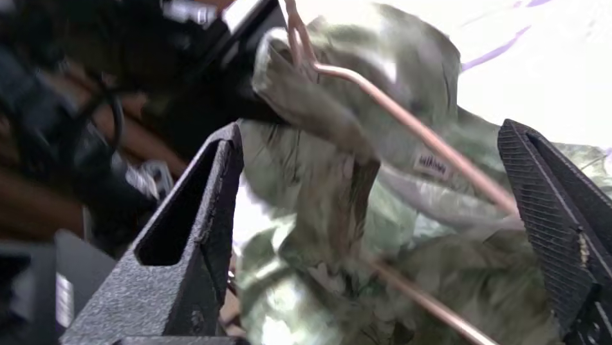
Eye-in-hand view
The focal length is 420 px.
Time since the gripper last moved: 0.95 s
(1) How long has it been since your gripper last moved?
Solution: It has been 0.95 s since my gripper last moved.
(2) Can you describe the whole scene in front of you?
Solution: A crumpled, mottled green material fills the middle of the view, with thin copper-coloured strands crossing it and a small pale label on it. Your dark, textured gripper fingers reach in from the left and right. The upper right is bright and whitish, while the left side is dark and blurry with black equipment.
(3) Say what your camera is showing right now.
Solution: Your two dark gripper fingers are on either side of some crumpled green, camouflage-like material with copper-coloured cords or wires running across it.
(4) As seen in the photo, which lies farther from the camera: the point at 448,0 or the point near 570,15?
Solution: It would be the point at 448,0.
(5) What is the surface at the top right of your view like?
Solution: Bright and whitish
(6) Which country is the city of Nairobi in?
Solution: Nairobi is in Kenya.
